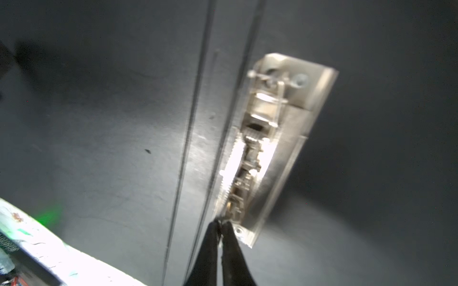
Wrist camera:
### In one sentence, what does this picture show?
It shows a close, slightly blurry view of dark gripper tips at the lower end of a shiny metal object on a dark grey surface.

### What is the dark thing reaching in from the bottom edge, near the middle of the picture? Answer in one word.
Gripper

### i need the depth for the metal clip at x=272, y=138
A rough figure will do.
about 8 centimeters

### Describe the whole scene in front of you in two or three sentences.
A shiny silver metal piece with a narrow mechanism along it lies at a slant on a dark surface, brightly lit in the middle. Two dark parallel lines run down the surface to its left, and dark gripper tips reach up from the bottom edge. In the lower left corner there is a bright white strip and a small green glow.

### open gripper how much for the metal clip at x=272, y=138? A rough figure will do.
about 3 centimeters

